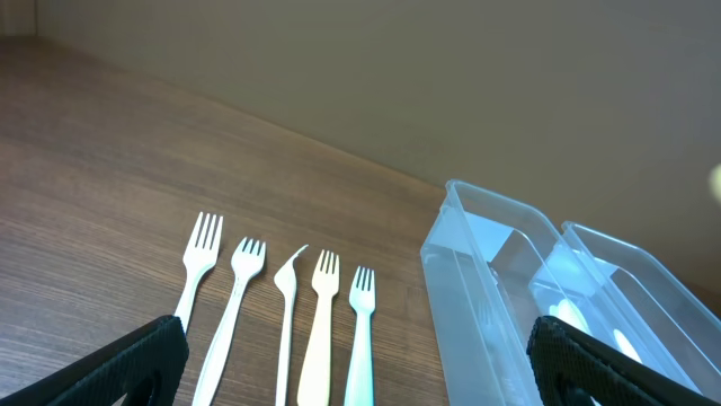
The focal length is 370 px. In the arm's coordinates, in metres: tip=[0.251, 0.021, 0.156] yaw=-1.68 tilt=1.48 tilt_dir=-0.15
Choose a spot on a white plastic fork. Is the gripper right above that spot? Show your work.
White plastic fork: at (201, 252)
Where the gripper would land: below the image
Gap right in the image ≈ -0.087 m
Gap up in the image ≈ 0.189 m
Image right, in the arm's axes = (cos(yaw), sin(yaw)) = (cos(-1.68), sin(-1.68)) = (-0.109, -0.994)
Image up, in the arm's axes = (-sin(yaw), cos(yaw)) = (0.994, -0.109)
Move = gap right × image right + gap up × image up = -0.087 × (-0.109, -0.994) + 0.189 × (0.994, -0.109) = (0.197, 0.066) m
Target = tip + move = (0.251, 0.021) + (0.197, 0.066) = (0.448, 0.087) m
Distance to move = √(0.197² + 0.066²) = 0.208 m
Lined up (within 0.02 m)? 0.208 ≥ 0.02, so no
